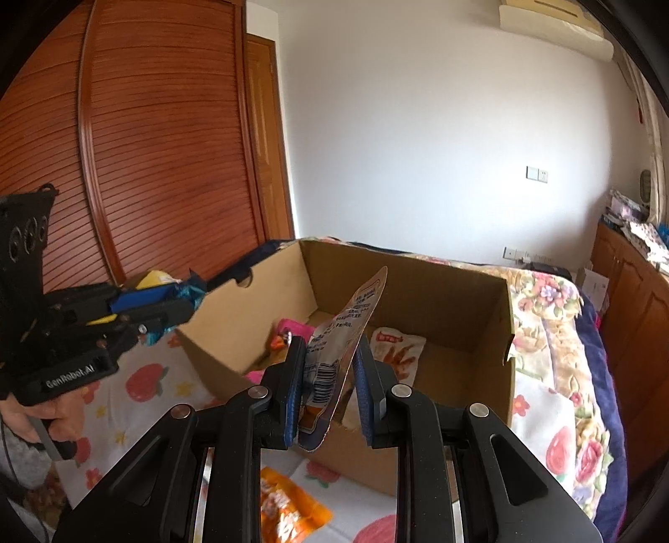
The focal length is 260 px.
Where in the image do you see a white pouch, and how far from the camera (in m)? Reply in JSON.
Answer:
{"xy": [395, 351], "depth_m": 0.311}

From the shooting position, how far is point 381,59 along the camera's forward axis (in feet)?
4.180

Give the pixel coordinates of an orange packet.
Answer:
(289, 510)

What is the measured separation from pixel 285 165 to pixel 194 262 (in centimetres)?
145.8

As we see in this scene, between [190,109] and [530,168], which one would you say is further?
[530,168]

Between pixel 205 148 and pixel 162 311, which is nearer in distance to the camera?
pixel 162 311

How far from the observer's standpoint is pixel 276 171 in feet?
6.364

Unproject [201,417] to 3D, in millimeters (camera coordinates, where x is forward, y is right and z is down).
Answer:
(65, -39, 44)

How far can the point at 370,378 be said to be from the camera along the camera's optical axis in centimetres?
8.3

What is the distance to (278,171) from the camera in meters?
1.960

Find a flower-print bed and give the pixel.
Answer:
[552,422]

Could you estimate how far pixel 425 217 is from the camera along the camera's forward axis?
173.1cm

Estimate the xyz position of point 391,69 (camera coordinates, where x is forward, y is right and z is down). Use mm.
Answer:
(1290, 434, -1402)

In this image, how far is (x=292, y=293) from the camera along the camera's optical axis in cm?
38.0

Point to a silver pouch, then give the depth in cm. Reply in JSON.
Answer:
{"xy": [351, 322], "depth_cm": 11.0}

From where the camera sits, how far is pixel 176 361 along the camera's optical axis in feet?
1.081

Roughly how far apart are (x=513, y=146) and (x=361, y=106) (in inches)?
42.60

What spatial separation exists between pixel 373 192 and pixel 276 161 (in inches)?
32.09

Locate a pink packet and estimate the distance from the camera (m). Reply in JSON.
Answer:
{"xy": [293, 328], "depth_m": 0.333}

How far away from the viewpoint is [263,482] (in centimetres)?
17.1

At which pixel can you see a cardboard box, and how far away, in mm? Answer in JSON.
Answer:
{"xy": [456, 293], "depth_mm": 288}

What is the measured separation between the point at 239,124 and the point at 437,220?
1420 mm

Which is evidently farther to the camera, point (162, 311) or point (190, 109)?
point (190, 109)
